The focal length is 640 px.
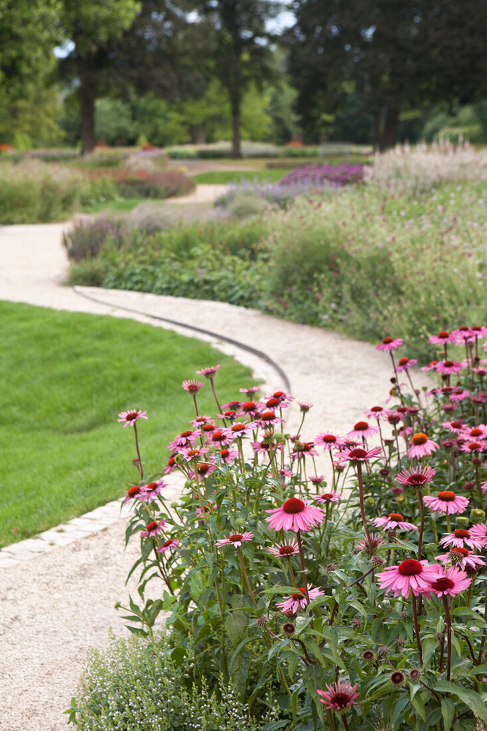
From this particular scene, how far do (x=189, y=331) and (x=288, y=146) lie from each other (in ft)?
166

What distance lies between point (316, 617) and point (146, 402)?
13.6 ft

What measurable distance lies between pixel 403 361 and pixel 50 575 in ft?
6.61

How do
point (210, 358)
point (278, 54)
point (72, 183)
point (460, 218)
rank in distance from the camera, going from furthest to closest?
point (278, 54) → point (72, 183) → point (460, 218) → point (210, 358)

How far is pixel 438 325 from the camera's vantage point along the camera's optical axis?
5.96 metres

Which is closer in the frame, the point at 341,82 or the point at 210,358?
the point at 210,358

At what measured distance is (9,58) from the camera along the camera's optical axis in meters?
20.5

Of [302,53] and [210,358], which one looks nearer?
[210,358]

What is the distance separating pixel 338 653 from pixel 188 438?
33.9 inches

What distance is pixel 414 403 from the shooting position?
3.11 m

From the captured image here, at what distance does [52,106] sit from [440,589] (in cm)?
5285

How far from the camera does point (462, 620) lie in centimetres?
182

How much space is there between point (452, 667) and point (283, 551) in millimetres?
447

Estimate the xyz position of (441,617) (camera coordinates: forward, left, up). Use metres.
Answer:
(1.42, -0.44, -0.56)

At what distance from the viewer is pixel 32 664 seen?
2523 mm

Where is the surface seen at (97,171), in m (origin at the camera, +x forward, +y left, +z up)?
(22.61, 5.17, 6.88)

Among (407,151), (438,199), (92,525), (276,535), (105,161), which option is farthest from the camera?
(105,161)

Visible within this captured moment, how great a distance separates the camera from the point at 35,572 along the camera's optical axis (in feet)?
10.5

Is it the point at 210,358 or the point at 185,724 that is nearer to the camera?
the point at 185,724

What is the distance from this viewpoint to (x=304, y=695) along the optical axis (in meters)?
1.96

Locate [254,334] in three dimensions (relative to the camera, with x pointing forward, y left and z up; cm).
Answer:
(707, -13, 34)

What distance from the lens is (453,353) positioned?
536cm

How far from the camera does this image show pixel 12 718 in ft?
7.38
